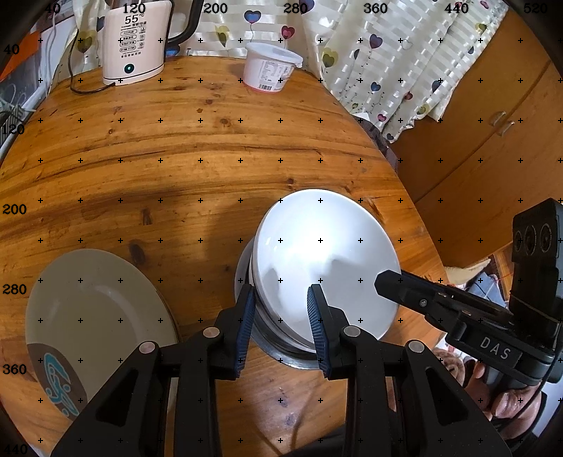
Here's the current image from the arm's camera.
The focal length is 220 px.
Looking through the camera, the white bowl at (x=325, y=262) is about 16.8 centimetres away.
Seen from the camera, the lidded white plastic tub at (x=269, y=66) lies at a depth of 31.1 centimetres.
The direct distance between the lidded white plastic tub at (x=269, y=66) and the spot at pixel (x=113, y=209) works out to 35.2 centimetres.
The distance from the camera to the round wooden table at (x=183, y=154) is 23.1 centimetres.
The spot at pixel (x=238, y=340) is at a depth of 7.5 centimetres.
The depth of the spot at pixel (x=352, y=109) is 82.9 centimetres.
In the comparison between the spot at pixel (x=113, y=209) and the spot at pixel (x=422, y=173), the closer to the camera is the spot at pixel (x=113, y=209).
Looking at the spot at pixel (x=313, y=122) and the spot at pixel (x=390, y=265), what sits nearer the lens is the spot at pixel (x=390, y=265).
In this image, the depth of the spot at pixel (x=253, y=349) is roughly 16.6 centimetres.
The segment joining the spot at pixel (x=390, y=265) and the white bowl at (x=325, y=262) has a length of 5.3 centimetres.
